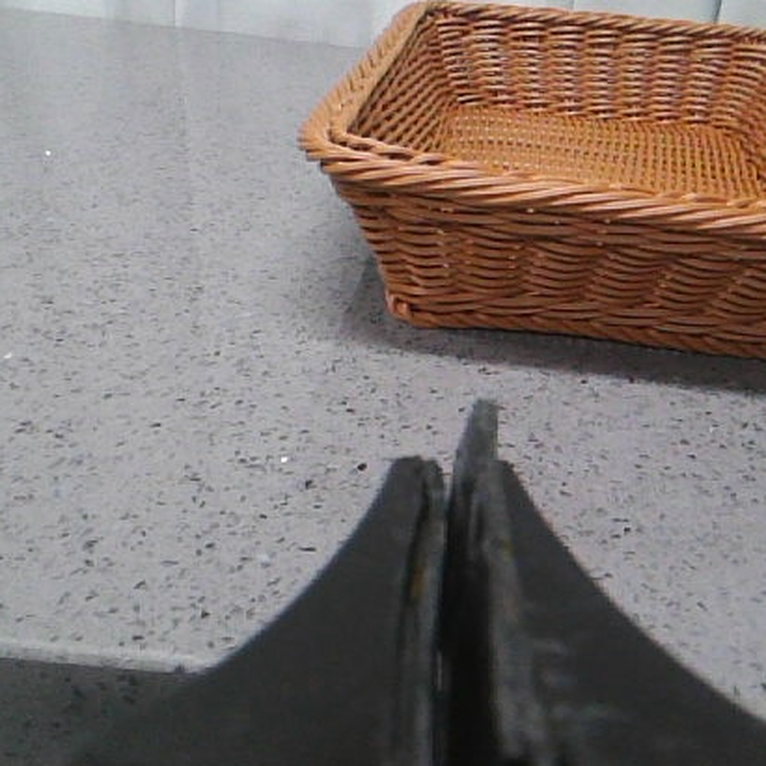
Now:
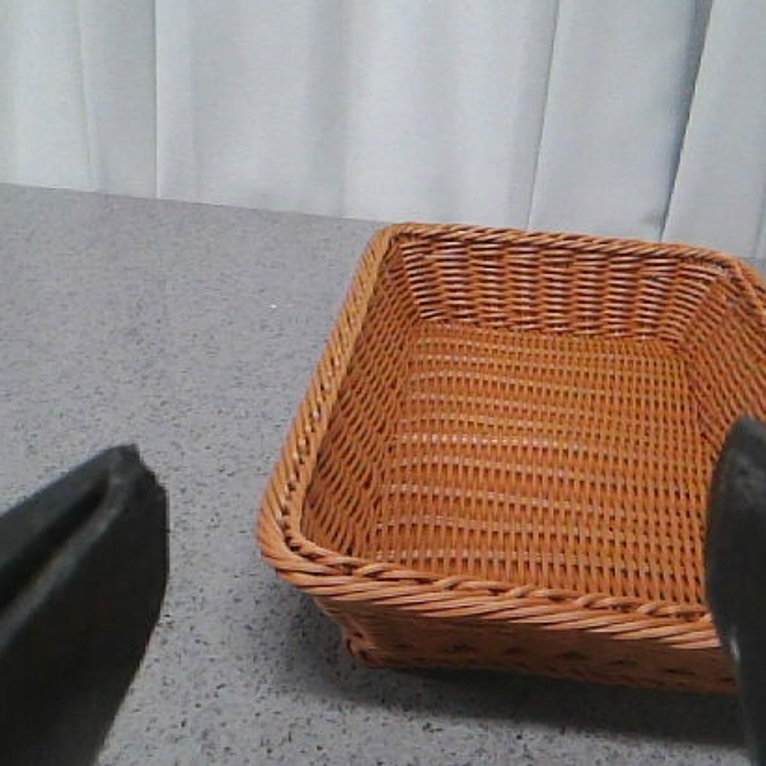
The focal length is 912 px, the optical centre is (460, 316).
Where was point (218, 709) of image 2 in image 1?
[255, 346]
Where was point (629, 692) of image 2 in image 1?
[701, 359]
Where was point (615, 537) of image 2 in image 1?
hidden
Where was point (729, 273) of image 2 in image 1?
out of view
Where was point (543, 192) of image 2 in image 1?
hidden
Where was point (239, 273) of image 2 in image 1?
[263, 76]
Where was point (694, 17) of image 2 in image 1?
out of view
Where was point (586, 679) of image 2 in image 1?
[655, 342]
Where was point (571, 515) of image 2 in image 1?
hidden
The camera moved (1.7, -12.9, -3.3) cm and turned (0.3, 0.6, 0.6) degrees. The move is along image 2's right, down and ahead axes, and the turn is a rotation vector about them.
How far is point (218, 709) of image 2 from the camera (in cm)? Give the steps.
Match in image 1: (255, 346)
Lens distortion: small
Without the rotation = (255, 346) rotated by (-0.3, -0.6, -0.6) degrees = (245, 353)
Disparity in y = 353 - 709 = -356 px
Pixels from centre = 353 - 316 = 37 px
Depth = (focal length * move down - pixels from centre * move ahead) / disparity = (912 * (-12.9) - 37 * (-3.3)) / (-356) = (-11764.8 - (-122.1)) / (-356) = -11642.7 / (-356) = 32.7 cm
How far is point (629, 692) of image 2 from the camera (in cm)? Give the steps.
Match in image 1: (701, 359)
Lens distortion: small
Without the rotation = (701, 359) rotated by (-0.3, -0.6, -0.6) degrees = (691, 361)
Disparity in y = 361 - 692 = -331 px
Pixels from centre = 361 - 316 = 45 px
Depth = (focal length * move down - pixels from centre * move ahead) / disparity = (912 * (-12.9) - 45 * (-3.3)) / (-331) = (-11764.8 - (-148.5)) / (-331) = -11616.3 / (-331) = 35.1 cm
